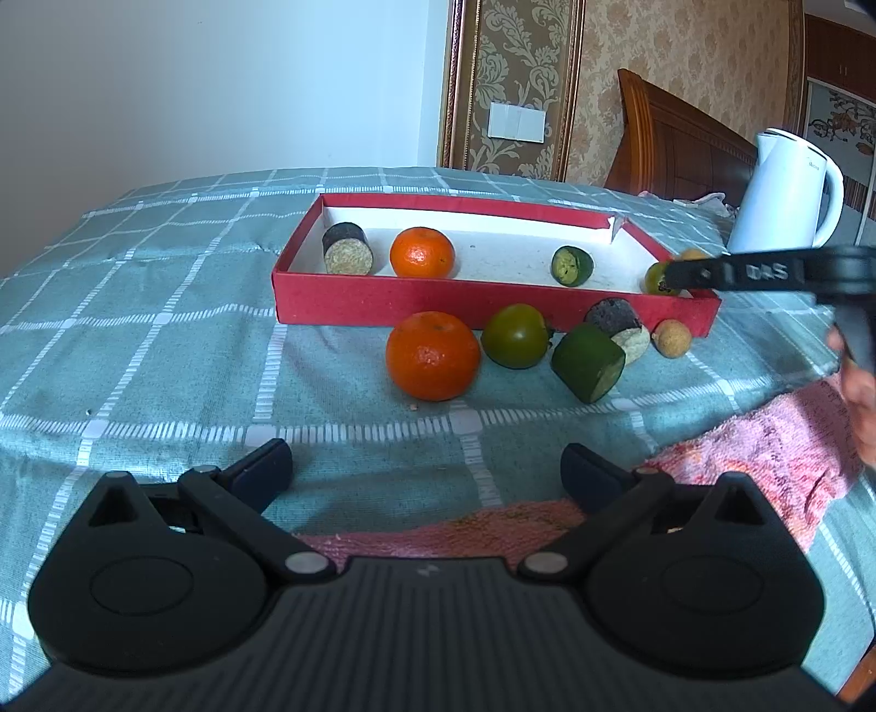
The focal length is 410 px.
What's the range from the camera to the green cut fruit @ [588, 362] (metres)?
~0.186 metres
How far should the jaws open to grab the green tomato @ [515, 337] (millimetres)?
~33 millimetres
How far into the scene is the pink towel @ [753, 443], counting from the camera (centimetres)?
~15.2 centimetres
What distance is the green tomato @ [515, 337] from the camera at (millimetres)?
~201 millimetres
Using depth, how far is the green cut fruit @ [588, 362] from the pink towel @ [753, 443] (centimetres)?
~10.2 centimetres
